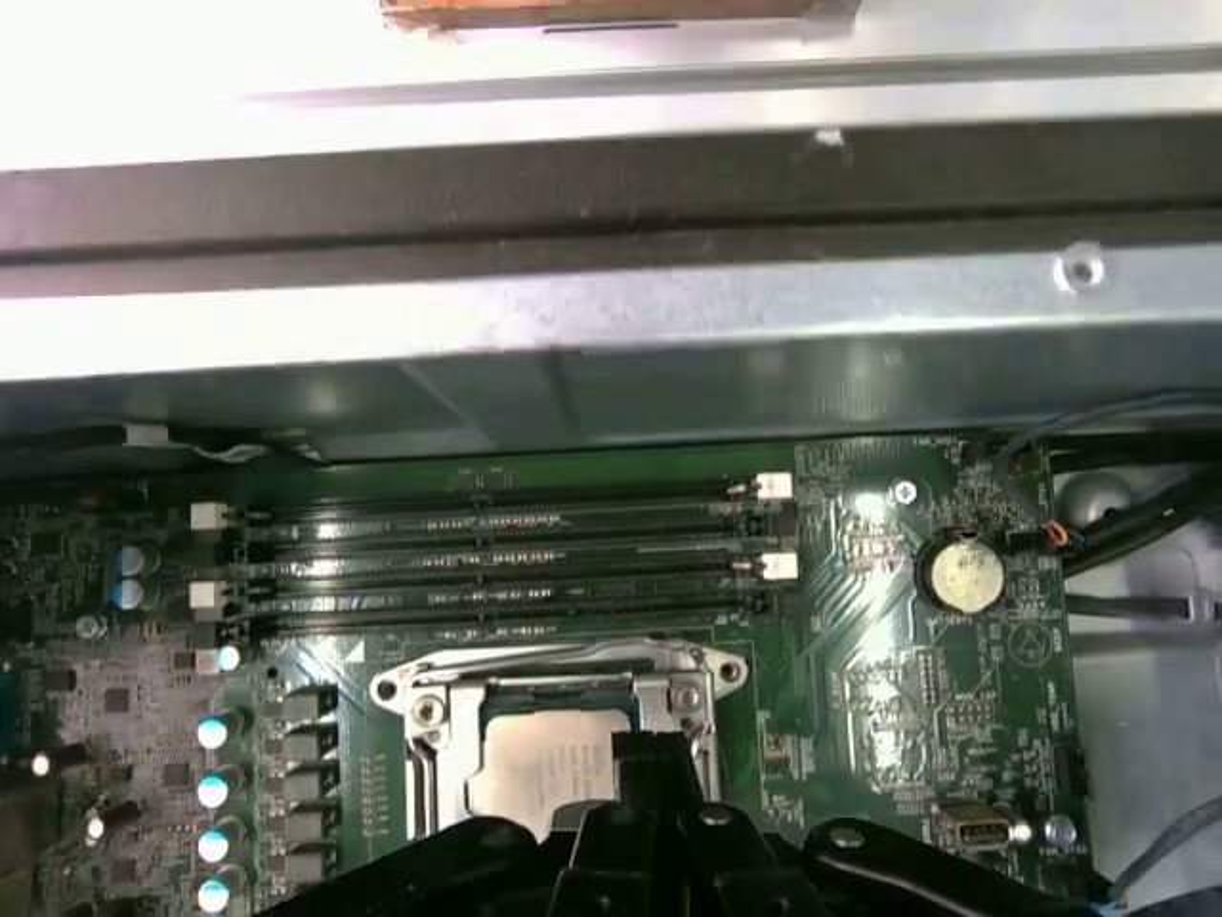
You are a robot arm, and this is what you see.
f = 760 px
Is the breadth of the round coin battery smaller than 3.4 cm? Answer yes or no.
Yes

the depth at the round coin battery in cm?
20.6

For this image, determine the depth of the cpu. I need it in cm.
19.8

